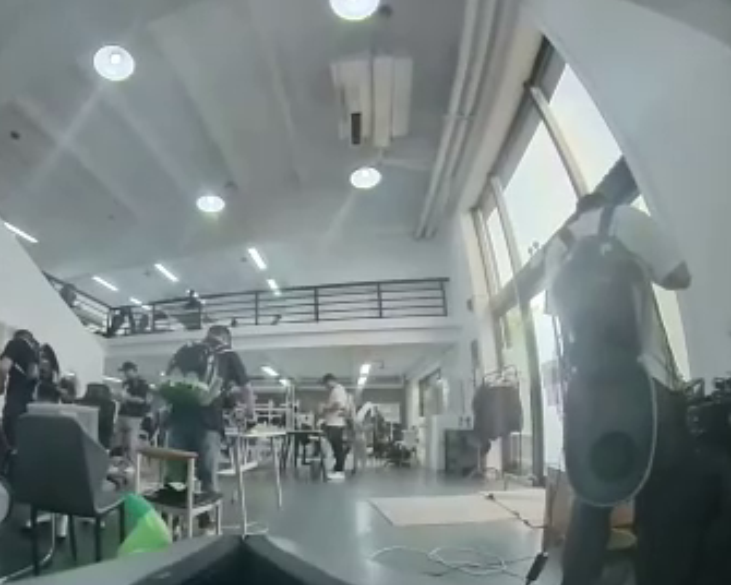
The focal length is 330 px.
### Guess how far the spot at (444, 472) is from the lens.
4.99 meters

### Estimate the real-world distance between the spot at (245, 212) and the spot at (3, 114).
4.96 meters

### What's the range from the camera to the spot at (110, 232)?
6.23 meters

### Out of the spot at (245, 212) and the spot at (118, 112), which is closer in?
The spot at (118, 112)

### Work out how far the spot at (136, 197) is from the spot at (118, 112).
2.07 meters

### Which of the spot at (3, 114) and the spot at (70, 230) is at the front, depth-wise?
The spot at (3, 114)

### 12 meters — is the spot at (136, 197) closer than that to the camera? (yes/no)
Yes

### Report the point-to-point distance between the spot at (70, 230) and the spot at (444, 472).
9.21 meters

